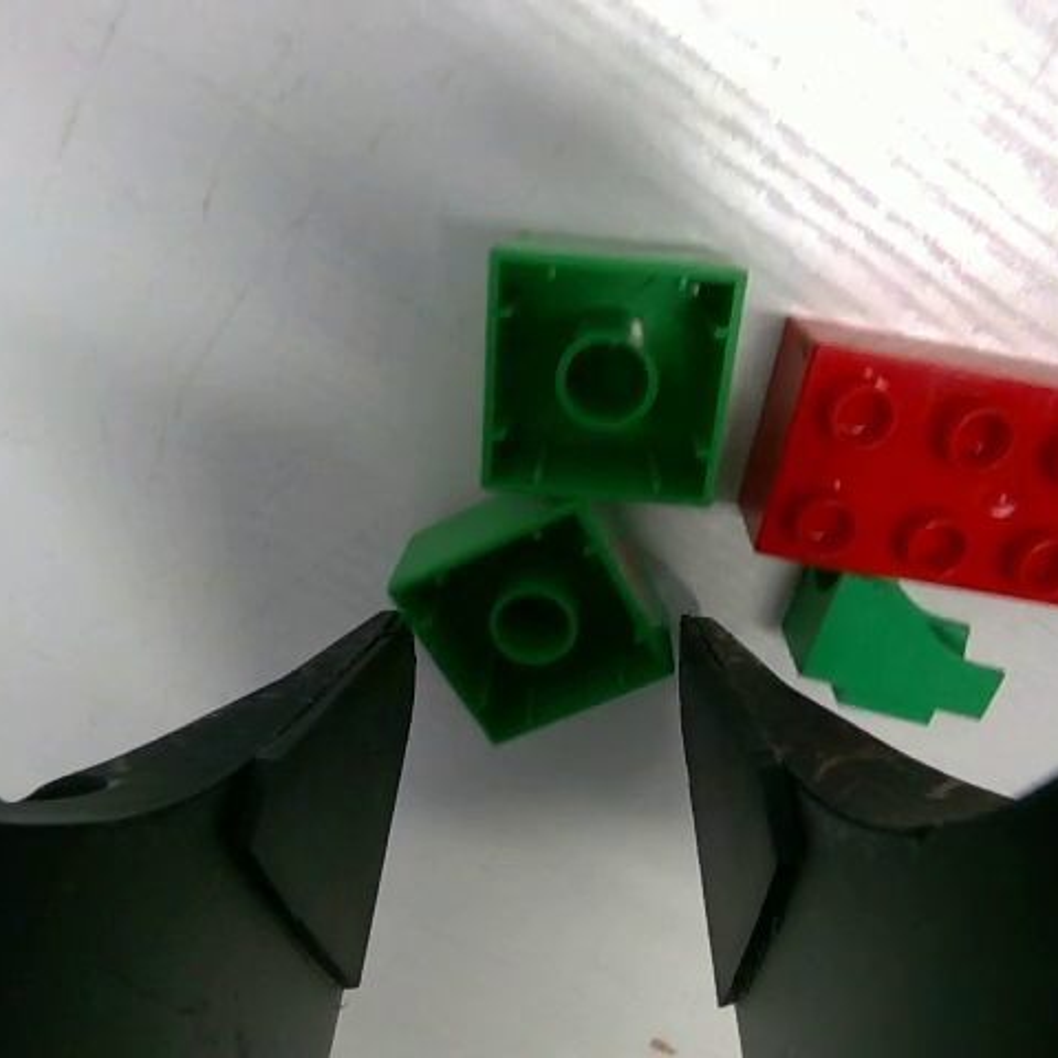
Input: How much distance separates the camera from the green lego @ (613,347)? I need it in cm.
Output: 11.9
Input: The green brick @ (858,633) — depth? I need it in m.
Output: 0.136
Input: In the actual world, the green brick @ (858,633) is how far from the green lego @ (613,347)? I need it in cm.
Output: 5.9
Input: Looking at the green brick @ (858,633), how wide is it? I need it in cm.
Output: 1.9
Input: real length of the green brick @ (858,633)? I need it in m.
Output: 0.035
